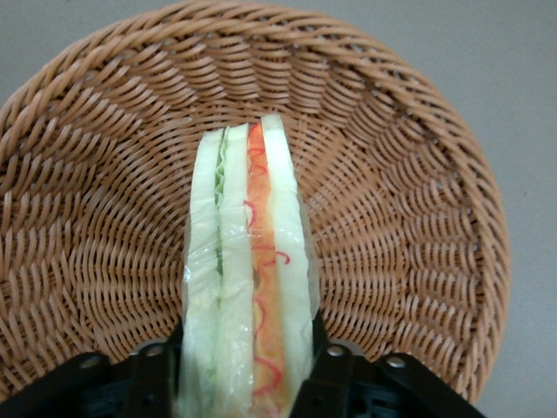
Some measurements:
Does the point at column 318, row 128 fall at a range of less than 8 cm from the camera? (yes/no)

No

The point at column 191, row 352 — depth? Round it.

Estimated at 12 cm.

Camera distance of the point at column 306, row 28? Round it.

The point at column 306, row 28 sits about 16 cm away.

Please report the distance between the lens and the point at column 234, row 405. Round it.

It's 11 cm away.

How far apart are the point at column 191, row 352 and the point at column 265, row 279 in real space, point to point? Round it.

Around 4 cm, point to point.

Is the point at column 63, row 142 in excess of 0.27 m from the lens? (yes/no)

No

